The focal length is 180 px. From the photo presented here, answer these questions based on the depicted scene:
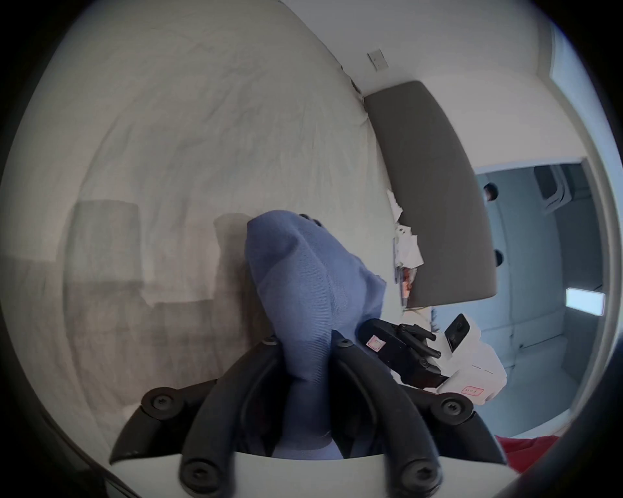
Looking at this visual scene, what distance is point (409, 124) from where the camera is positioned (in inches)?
34.13

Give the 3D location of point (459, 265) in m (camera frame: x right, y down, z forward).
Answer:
(0.703, 0.073, 0.696)

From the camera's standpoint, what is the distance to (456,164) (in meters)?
0.71

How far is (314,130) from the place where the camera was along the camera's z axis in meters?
0.23

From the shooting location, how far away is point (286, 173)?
0.545ft

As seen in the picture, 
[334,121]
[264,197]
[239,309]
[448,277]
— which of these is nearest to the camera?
[239,309]

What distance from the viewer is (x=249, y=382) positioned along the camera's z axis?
0.184 ft

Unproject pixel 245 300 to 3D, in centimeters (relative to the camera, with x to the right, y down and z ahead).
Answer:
(-4.3, 3.3, 11.3)

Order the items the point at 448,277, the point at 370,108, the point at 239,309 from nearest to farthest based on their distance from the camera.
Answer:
the point at 239,309 < the point at 448,277 < the point at 370,108

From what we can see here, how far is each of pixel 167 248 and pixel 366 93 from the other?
1605mm

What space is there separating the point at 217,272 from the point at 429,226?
0.96m

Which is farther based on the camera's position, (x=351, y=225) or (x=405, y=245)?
(x=405, y=245)

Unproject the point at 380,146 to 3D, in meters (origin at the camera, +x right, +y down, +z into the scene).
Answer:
(0.424, -0.637, 0.974)

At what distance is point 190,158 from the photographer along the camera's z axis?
3.43 inches

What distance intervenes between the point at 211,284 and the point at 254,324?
4.1 centimetres

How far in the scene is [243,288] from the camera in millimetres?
113

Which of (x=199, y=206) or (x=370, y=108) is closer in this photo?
(x=199, y=206)

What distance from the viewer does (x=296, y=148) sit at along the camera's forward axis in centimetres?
18.8

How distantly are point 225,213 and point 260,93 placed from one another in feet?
0.49

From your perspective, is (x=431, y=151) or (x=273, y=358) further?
(x=431, y=151)

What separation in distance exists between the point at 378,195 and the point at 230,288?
1.792 ft

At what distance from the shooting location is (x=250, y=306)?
0.12 m

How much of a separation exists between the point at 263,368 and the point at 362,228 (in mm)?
310
